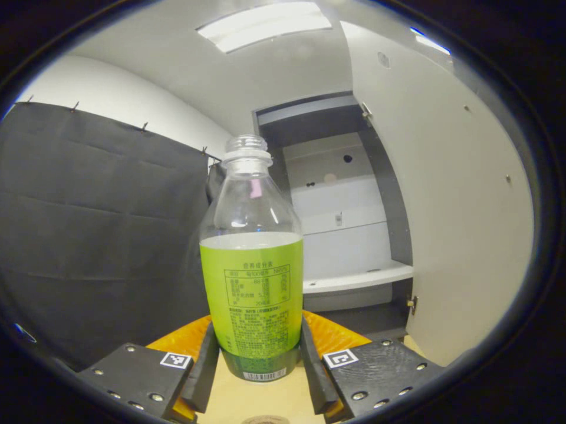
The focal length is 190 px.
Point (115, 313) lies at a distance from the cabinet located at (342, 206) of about 123 cm.
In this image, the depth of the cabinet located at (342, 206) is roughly 74 cm.
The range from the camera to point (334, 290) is 42 cm.
